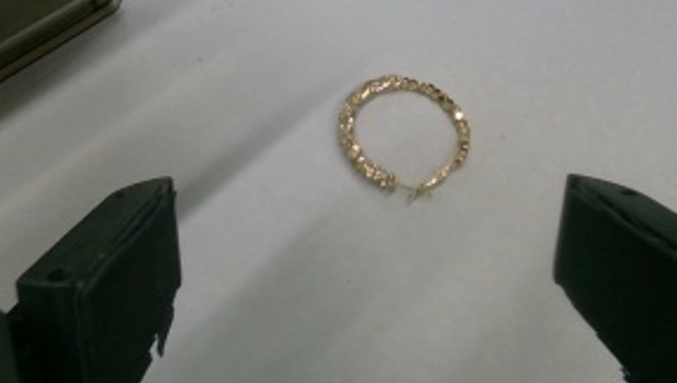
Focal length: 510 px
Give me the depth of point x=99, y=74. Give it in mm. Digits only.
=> 167
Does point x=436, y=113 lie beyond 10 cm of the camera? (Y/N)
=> Y.
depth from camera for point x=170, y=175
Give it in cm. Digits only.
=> 15.4
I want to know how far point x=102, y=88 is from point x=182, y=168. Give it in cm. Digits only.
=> 4.2
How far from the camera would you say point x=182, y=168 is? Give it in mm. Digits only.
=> 155
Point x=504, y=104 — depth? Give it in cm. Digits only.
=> 17.9
